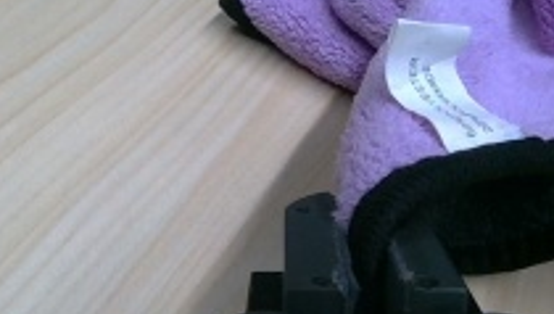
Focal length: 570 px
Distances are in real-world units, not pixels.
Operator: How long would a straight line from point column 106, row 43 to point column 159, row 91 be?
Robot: around 0.03 metres
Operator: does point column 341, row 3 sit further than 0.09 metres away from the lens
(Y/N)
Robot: Y
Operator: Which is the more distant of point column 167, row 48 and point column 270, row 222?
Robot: point column 167, row 48
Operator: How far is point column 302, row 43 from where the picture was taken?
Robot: around 0.22 metres
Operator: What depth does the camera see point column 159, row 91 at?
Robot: around 0.21 metres
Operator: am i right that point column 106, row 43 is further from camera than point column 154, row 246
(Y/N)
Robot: Y
